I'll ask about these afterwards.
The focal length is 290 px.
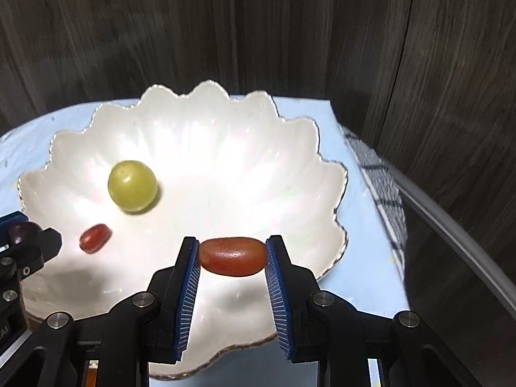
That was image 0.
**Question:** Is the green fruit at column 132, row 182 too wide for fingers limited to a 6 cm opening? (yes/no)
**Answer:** No

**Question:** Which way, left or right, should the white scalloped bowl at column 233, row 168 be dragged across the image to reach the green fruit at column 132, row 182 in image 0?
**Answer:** left

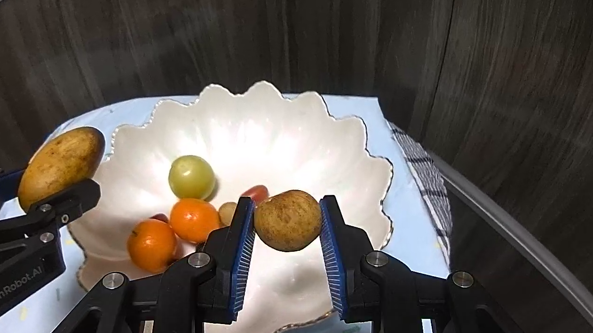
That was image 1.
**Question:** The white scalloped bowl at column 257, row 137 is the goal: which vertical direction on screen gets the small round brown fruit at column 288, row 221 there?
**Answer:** up

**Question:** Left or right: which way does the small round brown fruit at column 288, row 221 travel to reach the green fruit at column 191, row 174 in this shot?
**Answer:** left

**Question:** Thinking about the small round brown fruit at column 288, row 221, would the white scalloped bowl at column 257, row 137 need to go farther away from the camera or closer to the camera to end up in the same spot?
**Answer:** closer

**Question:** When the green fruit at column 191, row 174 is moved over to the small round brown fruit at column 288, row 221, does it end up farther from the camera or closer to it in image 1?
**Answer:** closer

